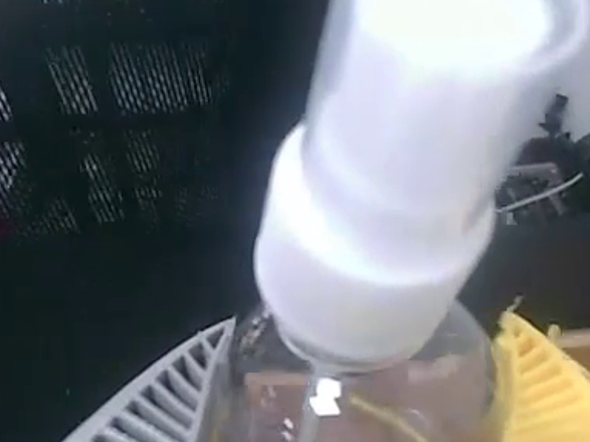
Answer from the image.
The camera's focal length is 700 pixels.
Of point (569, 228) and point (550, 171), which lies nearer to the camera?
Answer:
point (569, 228)
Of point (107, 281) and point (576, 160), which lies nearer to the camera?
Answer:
point (107, 281)
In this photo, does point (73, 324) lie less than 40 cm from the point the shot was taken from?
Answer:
yes
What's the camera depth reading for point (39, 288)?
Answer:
about 36 cm
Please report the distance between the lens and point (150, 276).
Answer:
about 36 cm
